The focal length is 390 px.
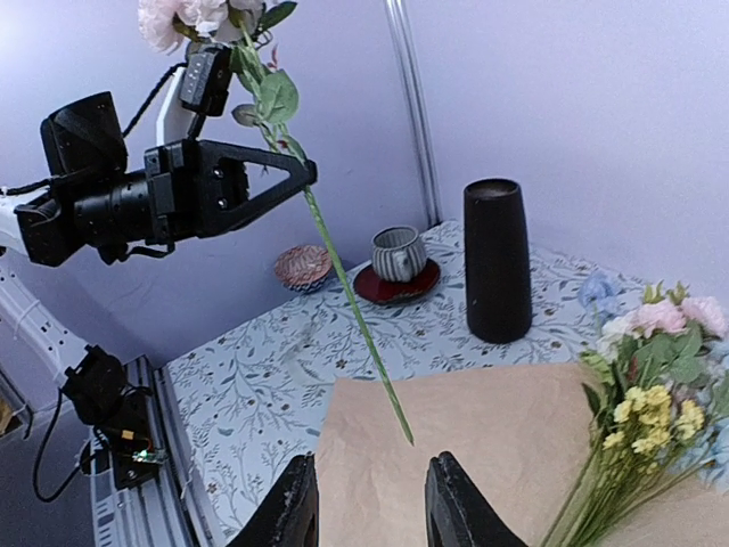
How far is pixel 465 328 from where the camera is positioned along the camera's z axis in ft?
1.84

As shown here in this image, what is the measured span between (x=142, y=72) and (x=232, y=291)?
0.45 m

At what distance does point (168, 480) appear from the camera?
1.316ft

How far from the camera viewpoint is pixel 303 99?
2.285 feet

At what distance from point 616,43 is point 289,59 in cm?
56.6

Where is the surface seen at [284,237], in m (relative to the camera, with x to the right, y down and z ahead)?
(-0.165, -0.068, 0.770)

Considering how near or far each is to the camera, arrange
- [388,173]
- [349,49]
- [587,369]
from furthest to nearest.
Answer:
[388,173]
[349,49]
[587,369]

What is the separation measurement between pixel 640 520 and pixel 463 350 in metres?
0.33

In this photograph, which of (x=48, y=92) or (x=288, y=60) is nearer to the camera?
(x=48, y=92)

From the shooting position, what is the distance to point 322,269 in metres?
0.73

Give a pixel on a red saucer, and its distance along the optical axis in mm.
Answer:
(387,287), 680 mm

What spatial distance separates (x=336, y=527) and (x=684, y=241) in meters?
0.61

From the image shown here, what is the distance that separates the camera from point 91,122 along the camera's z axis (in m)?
0.23

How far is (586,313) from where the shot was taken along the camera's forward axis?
1.693 feet

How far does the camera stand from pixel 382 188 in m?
0.86

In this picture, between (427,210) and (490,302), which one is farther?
(427,210)

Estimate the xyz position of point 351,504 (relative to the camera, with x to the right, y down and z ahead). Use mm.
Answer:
(-15, 236, 345)

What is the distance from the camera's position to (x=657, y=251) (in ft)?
1.65
